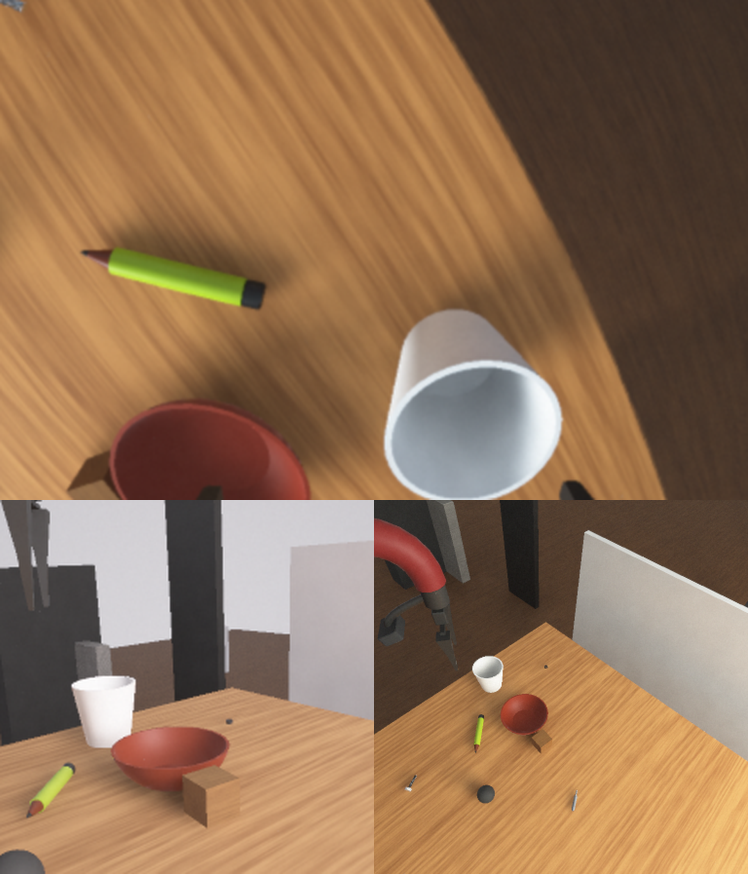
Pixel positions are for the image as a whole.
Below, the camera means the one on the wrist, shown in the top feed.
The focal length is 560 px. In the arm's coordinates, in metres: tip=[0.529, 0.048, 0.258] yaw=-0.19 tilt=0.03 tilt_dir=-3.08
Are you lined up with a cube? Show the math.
Cube: at (99, 494)
Going straight down, the gripper lands at: (377, 251)
Gap right in the image ≈ -0.177 m
Gap up in the image ≈ -0.156 m
Image right, in the arm's axes = (cos(yaw), sin(yaw)) = (cos(-0.19), sin(-0.19)) = (0.982, -0.189)
Image up, in the arm's axes = (-sin(yaw), cos(yaw)) = (0.189, 0.982)
Move = gap right × image right + gap up × image up = -0.177 × (0.982, -0.189) + (-0.156) × (0.189, 0.982) = (-0.203, -0.120) m
Target = tip + move = (0.529, 0.048) + (-0.203, -0.120) = (0.326, -0.072) m
Length of the move = √((-0.203)² + (-0.120)²) = 0.236 m
Lined up (within 0.02 m)? 0.236 ≥ 0.02, so no
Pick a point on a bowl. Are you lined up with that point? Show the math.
Bowl: at (211, 454)
Going straight down, the gripper lands at: (377, 251)
Gap right in the image ≈ -0.105 m
Gap up in the image ≈ -0.139 m
Image right, in the arm's axes = (cos(yaw), sin(yaw)) = (cos(-0.19), sin(-0.19)) = (0.982, -0.189)
Image up, in the arm's axes = (-sin(yaw), cos(yaw)) = (0.189, 0.982)
Move = gap right × image right + gap up × image up = -0.105 × (0.982, -0.189) + (-0.139) × (0.189, 0.982) = (-0.129, -0.117) m
Target = tip + move = (0.529, 0.048) + (-0.129, -0.117) = (0.400, -0.069) m
Length of the move = √((-0.129)² + (-0.117)²) = 0.174 m
Lined up (within 0.02 m)? 0.174 ≥ 0.02, so no
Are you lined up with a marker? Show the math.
Marker: at (180, 278)
Going straight down, the gripper lands at: (377, 251)
Gap right in the image ≈ -0.105 m
Gap up in the image ≈ -0.011 m
Image right, in the arm's axes = (cos(yaw), sin(yaw)) = (cos(-0.19), sin(-0.19)) = (0.982, -0.189)
Image up, in the arm's axes = (-sin(yaw), cos(yaw)) = (0.189, 0.982)
Move = gap right × image right + gap up × image up = -0.105 × (0.982, -0.189) + (-0.011) × (0.189, 0.982) = (-0.105, 0.009) m
Target = tip + move = (0.529, 0.048) + (-0.105, 0.009) = (0.424, 0.057) m
Length of the move = √((-0.105)² + 0.009²) = 0.105 m
Lined up (within 0.02 m)? 0.105 ≥ 0.02, so no
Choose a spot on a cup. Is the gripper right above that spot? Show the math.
Cup: at (467, 413)
Going straight down, the gripper lands at: (377, 251)
Gap right in the image ≈ 0.054 m
Gap up in the image ≈ -0.089 m
Image right, in the arm's axes = (cos(yaw), sin(yaw)) = (cos(-0.19), sin(-0.19)) = (0.982, -0.189)
Image up, in the arm's axes = (-sin(yaw), cos(yaw)) = (0.189, 0.982)
Move = gap right × image right + gap up × image up = 0.054 × (0.982, -0.189) + (-0.089) × (0.189, 0.982) = (0.036, -0.098) m
Target = tip + move = (0.529, 0.048) + (0.036, -0.098) = (0.565, -0.050) m
Length of the move = √(0.036² + (-0.098)²) = 0.104 m
Lined up (within 0.02 m)? 0.104 ≥ 0.02, so no
